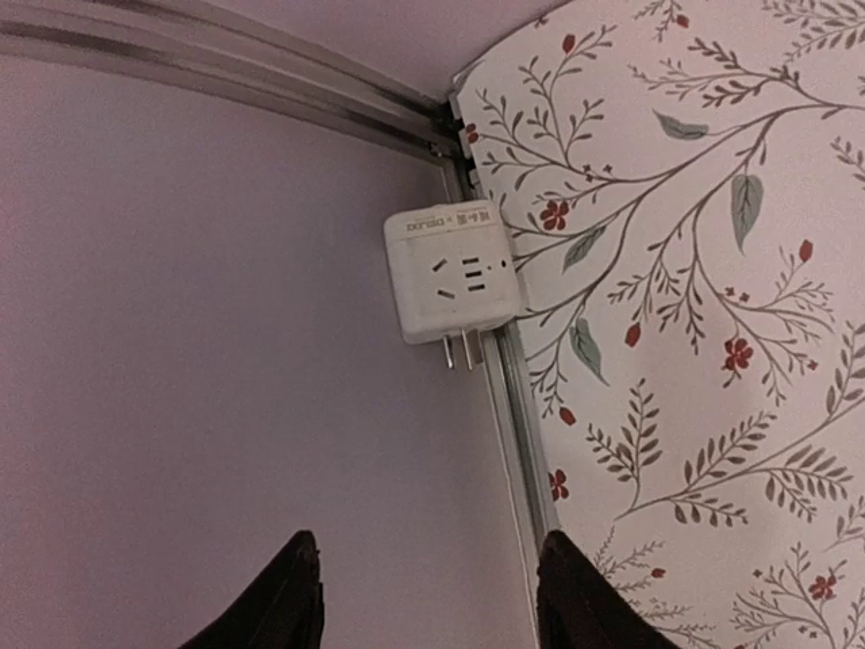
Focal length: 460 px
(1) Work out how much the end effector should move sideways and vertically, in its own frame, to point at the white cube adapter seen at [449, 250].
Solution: 0.3 inches right; 1.0 inches up
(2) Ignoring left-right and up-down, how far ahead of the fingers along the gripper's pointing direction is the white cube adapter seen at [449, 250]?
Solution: 5.6 inches
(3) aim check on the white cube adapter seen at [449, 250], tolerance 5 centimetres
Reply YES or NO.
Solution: YES
